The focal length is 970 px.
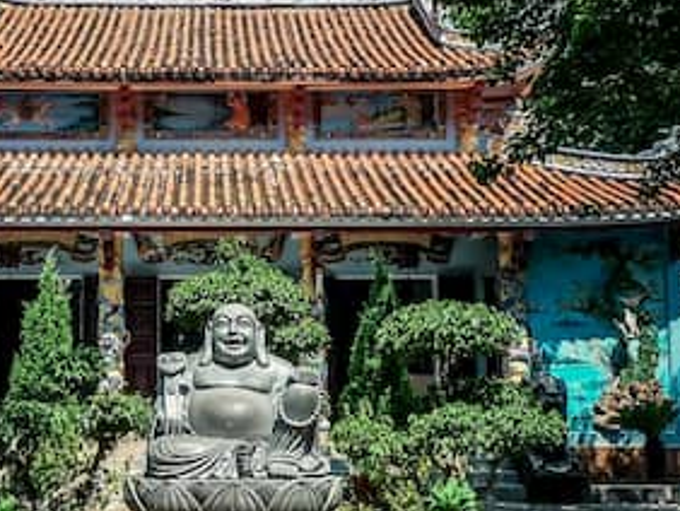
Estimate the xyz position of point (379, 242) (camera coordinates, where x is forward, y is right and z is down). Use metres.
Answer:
(13.52, 0.52, -0.18)

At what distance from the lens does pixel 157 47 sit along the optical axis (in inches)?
595

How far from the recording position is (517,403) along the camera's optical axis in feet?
20.7

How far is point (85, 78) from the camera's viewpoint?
13.2 metres

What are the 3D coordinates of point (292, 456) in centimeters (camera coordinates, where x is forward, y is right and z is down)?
(541, -27, 112)

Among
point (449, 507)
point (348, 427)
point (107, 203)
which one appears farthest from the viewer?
point (107, 203)

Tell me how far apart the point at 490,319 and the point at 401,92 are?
28.4ft

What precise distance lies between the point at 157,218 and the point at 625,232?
6.11m

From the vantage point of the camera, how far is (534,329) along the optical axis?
519 inches

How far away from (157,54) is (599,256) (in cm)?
705

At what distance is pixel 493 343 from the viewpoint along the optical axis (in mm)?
6303

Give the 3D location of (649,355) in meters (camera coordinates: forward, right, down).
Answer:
(13.04, 3.90, 1.28)

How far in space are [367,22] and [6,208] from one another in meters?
7.47

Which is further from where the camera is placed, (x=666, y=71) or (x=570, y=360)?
(x=570, y=360)

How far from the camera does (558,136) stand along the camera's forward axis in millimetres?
9068

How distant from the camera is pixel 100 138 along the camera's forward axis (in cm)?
1394

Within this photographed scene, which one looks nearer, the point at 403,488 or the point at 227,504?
the point at 227,504

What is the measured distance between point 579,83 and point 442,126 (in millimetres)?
6538

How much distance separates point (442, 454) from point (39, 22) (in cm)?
1218

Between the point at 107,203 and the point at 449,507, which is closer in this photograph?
the point at 449,507

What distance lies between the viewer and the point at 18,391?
25.9 feet

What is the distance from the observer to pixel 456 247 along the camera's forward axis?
13971 millimetres

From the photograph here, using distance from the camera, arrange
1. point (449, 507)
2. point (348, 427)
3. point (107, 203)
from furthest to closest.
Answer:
point (107, 203) → point (348, 427) → point (449, 507)
